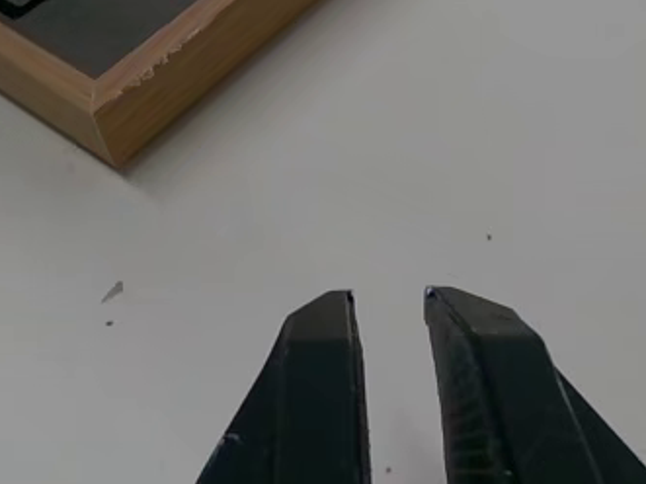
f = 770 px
Prompt: The spot at (242, 184) is how far from the camera? Report lengths in meters.
Response: 0.204

Prompt: What's the camera's distance to the spot at (102, 297)? Report lengths in meters.
Response: 0.188

Prompt: I want to know how far the spot at (457, 137) is from the camera. Report lengths in meters.
Response: 0.209

Prompt: Please determine how far apart the spot at (410, 118) and the spot at (242, 184) are. Report lengths in meters.
Response: 0.050

Prompt: I want to know how far the spot at (217, 2) is from the camera. Report lengths in meters.
Response: 0.211

Prompt: Depth estimate for the spot at (410, 118), please. Report lengths in meters.
Response: 0.214

Prompt: depth from camera for the spot at (63, 110)
Report lengths in meters.
Response: 0.201

